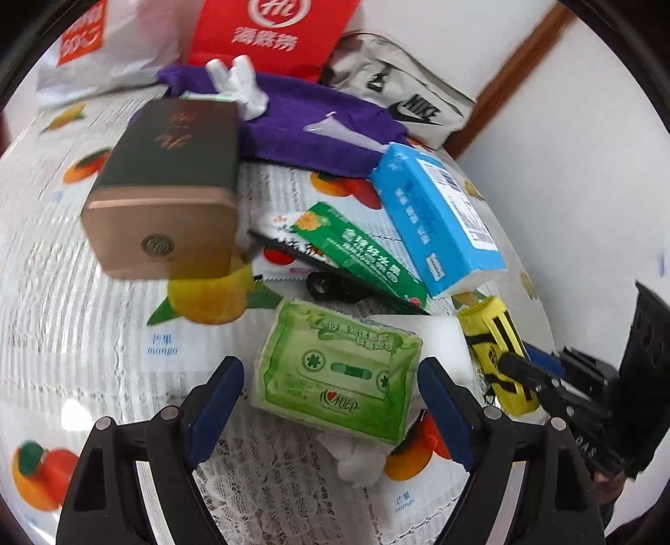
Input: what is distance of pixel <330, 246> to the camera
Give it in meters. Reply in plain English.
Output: From where the picture was taken, pixel <330, 246> is about 0.186 meters away.
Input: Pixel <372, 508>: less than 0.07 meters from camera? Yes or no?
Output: no
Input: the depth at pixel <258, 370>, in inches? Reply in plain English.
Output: In camera coordinates, pixel <258, 370> has a depth of 4.1 inches.
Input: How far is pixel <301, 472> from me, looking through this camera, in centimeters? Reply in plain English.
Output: The range from the camera to pixel <301, 472> is 11.3 centimeters.
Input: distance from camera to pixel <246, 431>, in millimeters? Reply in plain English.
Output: The distance from the camera to pixel <246, 431> is 113 millimeters.
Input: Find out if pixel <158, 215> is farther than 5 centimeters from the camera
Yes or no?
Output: yes
